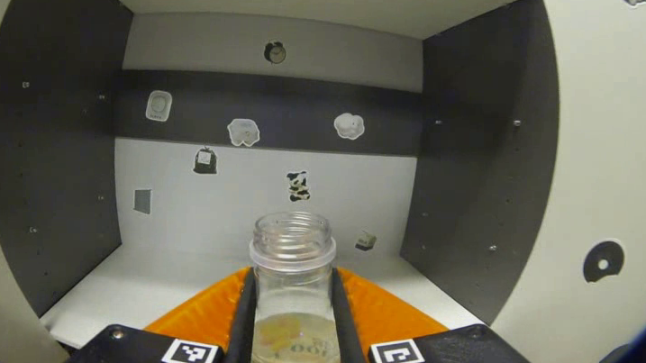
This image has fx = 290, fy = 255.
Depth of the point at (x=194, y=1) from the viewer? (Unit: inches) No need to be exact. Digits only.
11
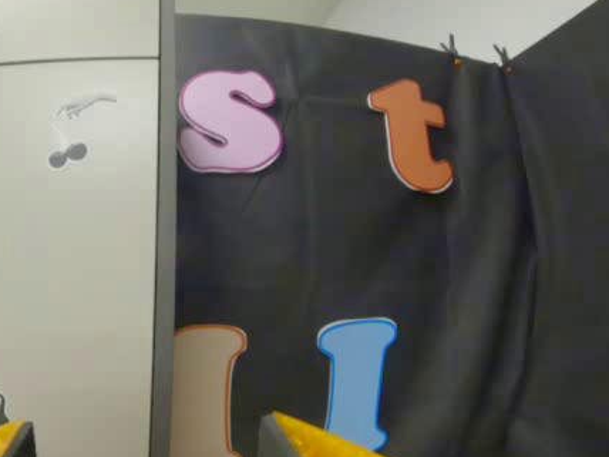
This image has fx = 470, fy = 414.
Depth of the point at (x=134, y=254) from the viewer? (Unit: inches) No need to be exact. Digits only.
14
